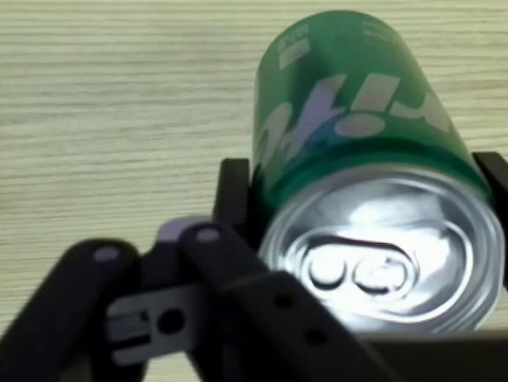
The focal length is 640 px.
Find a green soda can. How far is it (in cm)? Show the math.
Pixel: (371, 189)
Edge pixels: (253, 183), (475, 164)
Span in pixels = √((475 − 253)² + (183 − 164)²) = 223 px
Real span ≈ 4.9 cm
Depth = focal length × real span ÷ span in pixels = 640 × 4.9 ÷ 223 = 14.1 cm
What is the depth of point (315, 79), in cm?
16.5
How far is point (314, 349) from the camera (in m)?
0.082
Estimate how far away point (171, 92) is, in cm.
33.6
